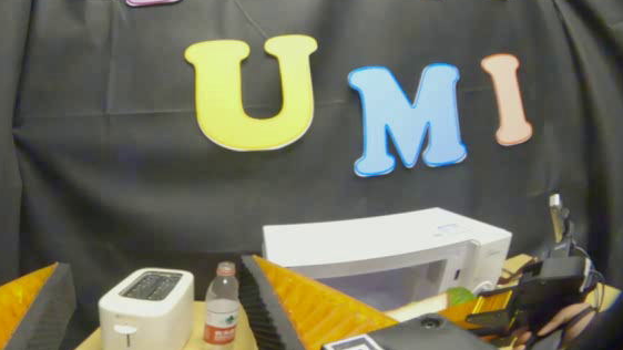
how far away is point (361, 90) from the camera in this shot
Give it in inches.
38.8 inches
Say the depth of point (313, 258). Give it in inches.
23.1 inches
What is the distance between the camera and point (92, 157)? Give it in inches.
31.4 inches
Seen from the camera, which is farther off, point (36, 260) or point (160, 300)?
point (36, 260)
